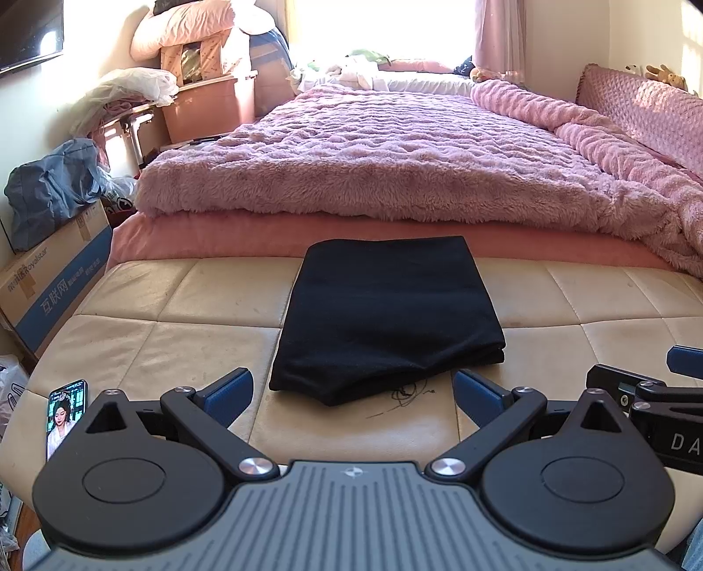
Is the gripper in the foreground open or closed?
It is open, with its two blue-tipped fingers spread apart.
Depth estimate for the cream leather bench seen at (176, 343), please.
36.2 centimeters
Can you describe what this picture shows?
A folded black cloth item lies on a cream padded surface at the foot of a bed with fluffy pink bedding, with dark gripper parts in the foreground and boxes and bags along the left side.
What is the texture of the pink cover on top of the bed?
It looks fluffy, with a bumpy, quilted-like surface.
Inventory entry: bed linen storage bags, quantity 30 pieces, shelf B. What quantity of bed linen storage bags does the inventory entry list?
The entry lists 30 pieces.
